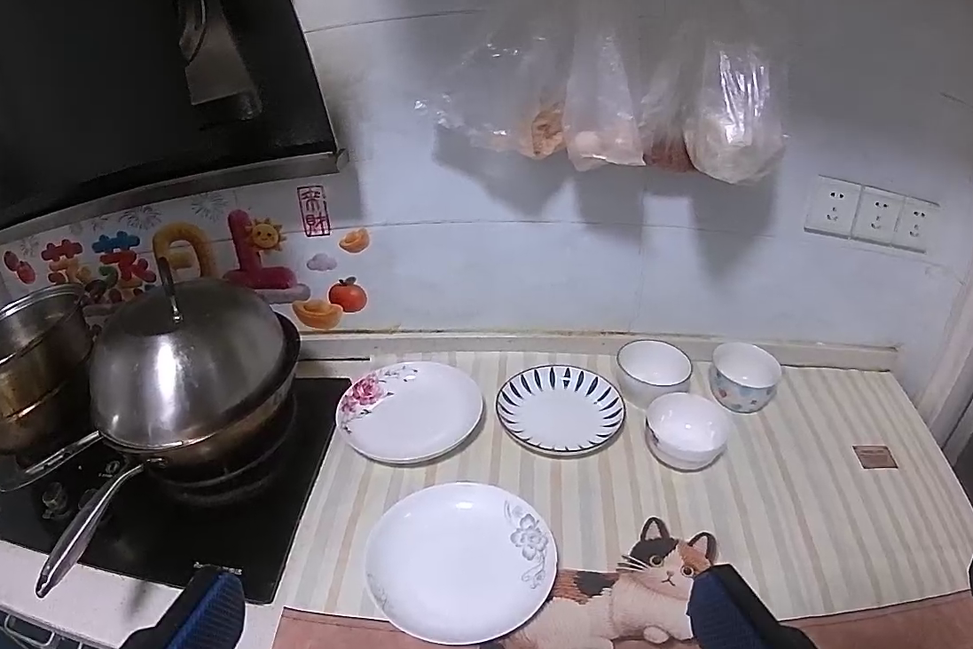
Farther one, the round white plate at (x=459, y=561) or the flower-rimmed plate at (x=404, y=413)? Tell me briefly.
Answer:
The flower-rimmed plate, I'd say.
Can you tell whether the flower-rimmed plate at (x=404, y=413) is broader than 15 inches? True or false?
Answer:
False.
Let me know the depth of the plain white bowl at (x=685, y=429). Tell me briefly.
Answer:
Around 27.1 inches.
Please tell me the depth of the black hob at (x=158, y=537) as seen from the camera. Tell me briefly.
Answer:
That's 24.3 inches.
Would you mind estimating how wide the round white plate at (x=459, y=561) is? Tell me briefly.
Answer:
Looks like 8.1 inches.
